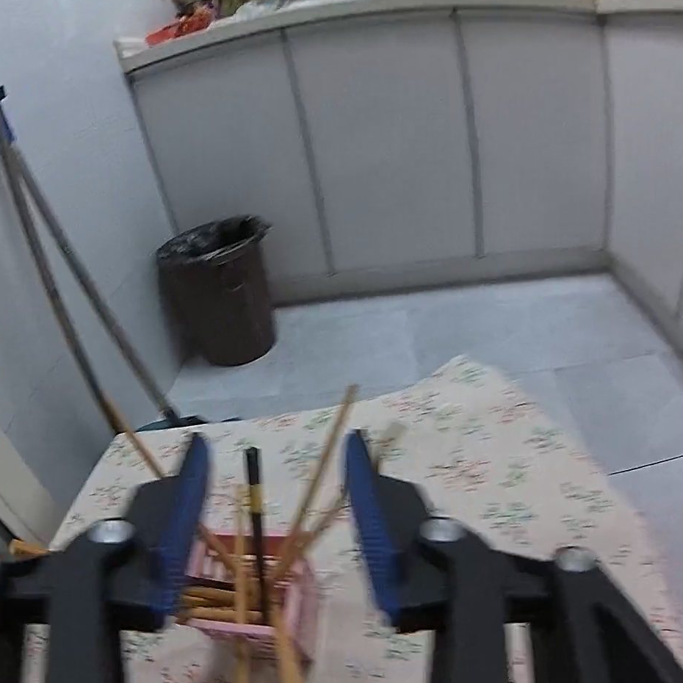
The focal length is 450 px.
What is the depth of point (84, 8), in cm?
75.9
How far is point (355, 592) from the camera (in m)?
0.324
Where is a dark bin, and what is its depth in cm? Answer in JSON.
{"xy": [210, 269], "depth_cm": 95.3}
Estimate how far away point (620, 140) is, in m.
0.807
